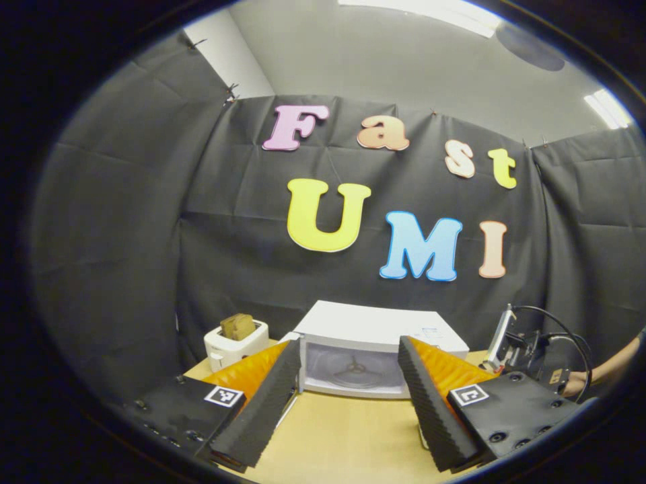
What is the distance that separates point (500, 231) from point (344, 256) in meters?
0.795

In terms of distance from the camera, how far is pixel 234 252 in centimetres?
86.2

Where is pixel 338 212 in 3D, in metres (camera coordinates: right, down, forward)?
(0.066, -0.142, 0.907)

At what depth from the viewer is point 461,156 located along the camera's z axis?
2.833 feet

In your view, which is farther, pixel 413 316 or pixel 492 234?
pixel 492 234

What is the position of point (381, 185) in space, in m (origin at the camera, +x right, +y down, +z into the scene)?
(0.251, -0.288, 0.894)

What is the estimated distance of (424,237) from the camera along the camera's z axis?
0.861 meters

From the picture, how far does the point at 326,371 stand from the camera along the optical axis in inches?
23.26

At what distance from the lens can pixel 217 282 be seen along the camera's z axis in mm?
847

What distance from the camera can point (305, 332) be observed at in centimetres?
47.0

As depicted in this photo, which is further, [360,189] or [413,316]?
[360,189]

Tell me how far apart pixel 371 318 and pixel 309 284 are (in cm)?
34.2

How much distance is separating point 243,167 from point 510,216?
4.497 ft

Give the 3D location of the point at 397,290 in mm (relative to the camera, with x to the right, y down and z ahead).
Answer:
(312, 233, 851)

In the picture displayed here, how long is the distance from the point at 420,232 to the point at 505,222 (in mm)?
509

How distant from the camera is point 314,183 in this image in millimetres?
910

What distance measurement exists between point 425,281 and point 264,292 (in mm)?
693

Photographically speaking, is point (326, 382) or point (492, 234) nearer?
point (326, 382)

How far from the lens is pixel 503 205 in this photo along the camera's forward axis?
0.811m

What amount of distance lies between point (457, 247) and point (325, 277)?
60.9cm

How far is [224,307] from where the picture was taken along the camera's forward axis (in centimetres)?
84.0
